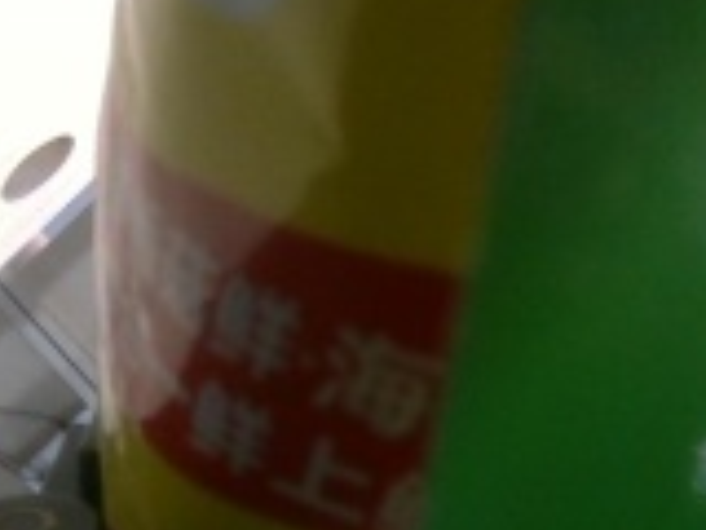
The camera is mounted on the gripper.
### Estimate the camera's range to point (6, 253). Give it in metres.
0.612 metres

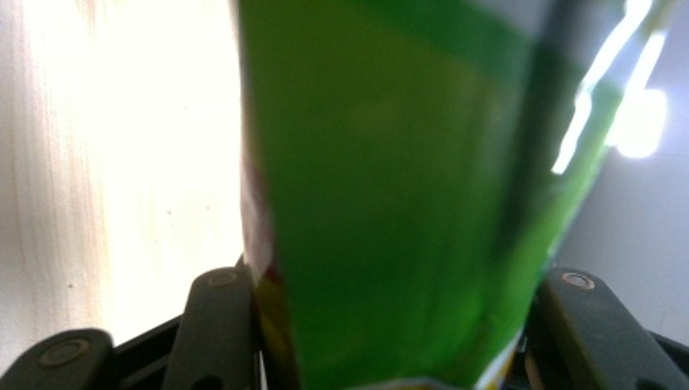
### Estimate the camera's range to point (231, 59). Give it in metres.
0.245 metres

